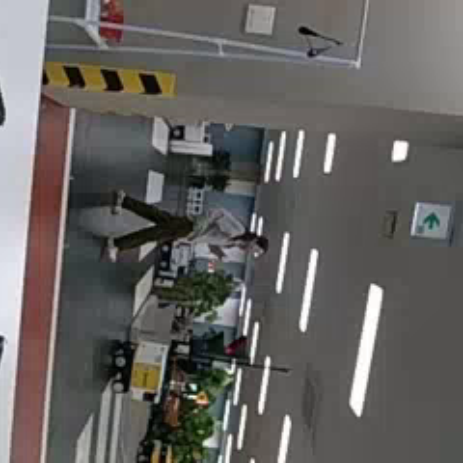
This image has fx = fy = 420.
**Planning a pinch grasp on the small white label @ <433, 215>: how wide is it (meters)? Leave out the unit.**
0.23

